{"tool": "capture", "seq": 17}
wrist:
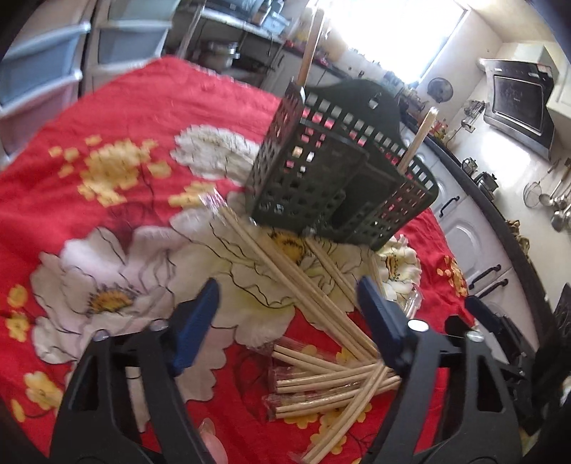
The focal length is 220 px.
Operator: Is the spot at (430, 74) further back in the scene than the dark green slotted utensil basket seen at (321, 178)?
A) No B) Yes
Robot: B) Yes
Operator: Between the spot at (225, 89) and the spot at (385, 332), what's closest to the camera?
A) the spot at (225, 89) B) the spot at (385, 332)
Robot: B) the spot at (385, 332)
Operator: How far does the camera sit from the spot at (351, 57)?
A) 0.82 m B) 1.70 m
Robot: B) 1.70 m
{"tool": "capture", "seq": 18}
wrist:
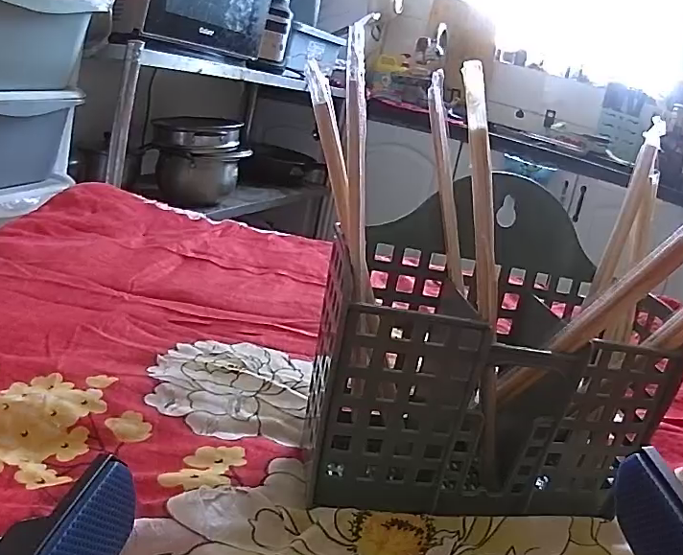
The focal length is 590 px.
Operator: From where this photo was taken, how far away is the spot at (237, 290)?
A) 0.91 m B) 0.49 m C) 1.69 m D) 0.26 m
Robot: B) 0.49 m
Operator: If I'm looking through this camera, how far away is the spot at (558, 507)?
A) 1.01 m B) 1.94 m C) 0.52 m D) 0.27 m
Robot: D) 0.27 m
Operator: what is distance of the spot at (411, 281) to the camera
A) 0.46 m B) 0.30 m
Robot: B) 0.30 m
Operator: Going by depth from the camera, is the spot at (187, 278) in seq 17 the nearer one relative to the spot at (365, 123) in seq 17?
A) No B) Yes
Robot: B) Yes
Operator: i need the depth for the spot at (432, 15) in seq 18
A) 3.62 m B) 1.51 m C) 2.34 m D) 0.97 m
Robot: C) 2.34 m
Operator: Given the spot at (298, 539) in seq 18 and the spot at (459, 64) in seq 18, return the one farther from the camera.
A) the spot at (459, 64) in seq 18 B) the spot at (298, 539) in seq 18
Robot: A) the spot at (459, 64) in seq 18
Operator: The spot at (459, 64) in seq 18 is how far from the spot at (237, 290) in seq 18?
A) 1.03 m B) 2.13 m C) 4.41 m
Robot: B) 2.13 m
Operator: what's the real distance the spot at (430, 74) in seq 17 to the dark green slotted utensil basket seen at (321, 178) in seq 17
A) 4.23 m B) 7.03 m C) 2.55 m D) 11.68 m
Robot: C) 2.55 m
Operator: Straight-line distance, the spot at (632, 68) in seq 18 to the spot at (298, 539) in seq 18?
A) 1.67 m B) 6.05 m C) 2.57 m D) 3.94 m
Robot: C) 2.57 m
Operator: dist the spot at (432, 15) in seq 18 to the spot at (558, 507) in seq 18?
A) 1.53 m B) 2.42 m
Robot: B) 2.42 m
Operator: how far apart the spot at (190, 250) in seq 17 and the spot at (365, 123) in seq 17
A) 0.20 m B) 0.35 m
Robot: A) 0.20 m
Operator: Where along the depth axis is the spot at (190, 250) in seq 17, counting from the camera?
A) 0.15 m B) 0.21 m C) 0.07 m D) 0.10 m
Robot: A) 0.15 m
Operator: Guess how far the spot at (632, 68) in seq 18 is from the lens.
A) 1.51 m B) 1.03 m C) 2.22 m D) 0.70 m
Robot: C) 2.22 m
